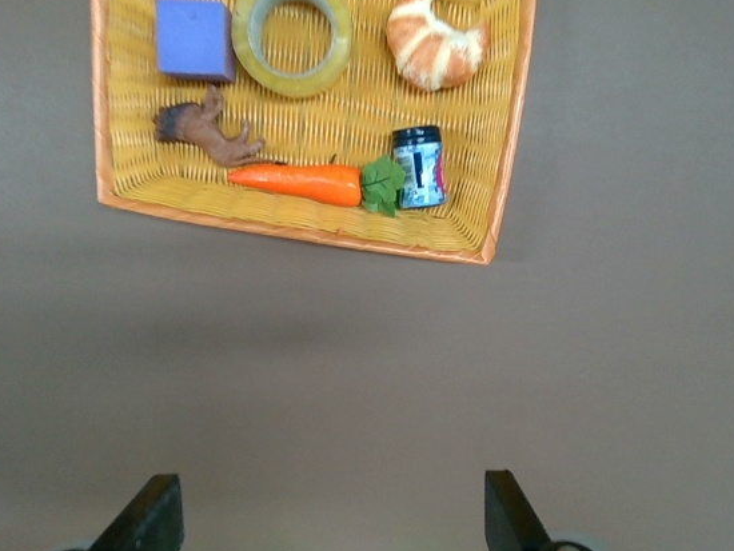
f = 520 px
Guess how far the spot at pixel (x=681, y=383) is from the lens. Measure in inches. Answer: 24.0
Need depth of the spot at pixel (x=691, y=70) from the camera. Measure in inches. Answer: 21.2
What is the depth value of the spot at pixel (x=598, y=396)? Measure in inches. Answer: 24.1
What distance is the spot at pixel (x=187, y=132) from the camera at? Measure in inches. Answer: 20.6
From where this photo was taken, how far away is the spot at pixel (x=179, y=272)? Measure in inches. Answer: 22.8
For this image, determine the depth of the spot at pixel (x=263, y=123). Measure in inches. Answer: 21.7
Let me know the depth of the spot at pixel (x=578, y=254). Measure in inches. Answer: 22.8
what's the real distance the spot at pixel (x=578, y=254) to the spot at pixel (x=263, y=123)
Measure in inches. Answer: 14.7
